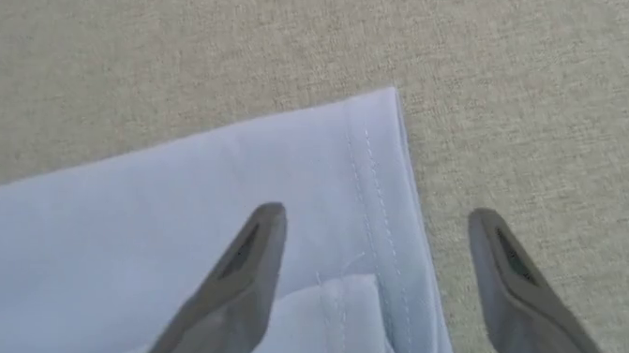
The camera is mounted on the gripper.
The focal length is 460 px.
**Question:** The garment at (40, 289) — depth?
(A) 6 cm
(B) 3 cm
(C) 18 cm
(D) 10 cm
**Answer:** (C) 18 cm

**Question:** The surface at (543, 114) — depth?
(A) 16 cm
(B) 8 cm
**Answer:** (A) 16 cm

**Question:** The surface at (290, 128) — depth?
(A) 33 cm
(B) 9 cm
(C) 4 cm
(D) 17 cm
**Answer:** (D) 17 cm

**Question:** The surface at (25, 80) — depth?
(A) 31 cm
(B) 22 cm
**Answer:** (B) 22 cm

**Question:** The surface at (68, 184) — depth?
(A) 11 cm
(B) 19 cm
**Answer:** (B) 19 cm

